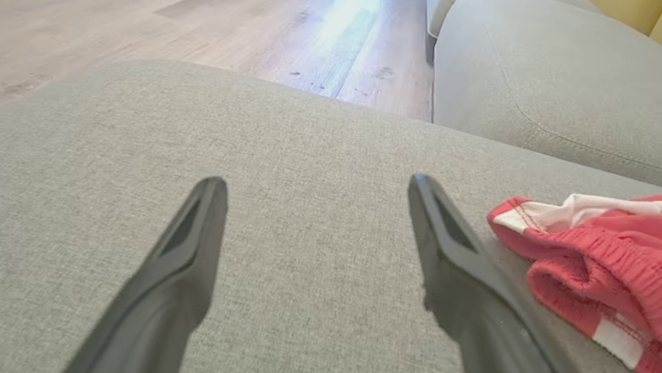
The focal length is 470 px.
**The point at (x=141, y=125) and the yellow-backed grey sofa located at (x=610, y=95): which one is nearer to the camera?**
point at (x=141, y=125)

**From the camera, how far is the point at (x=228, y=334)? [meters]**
0.191

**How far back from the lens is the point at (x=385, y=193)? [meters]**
0.292

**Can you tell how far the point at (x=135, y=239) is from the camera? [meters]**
0.222

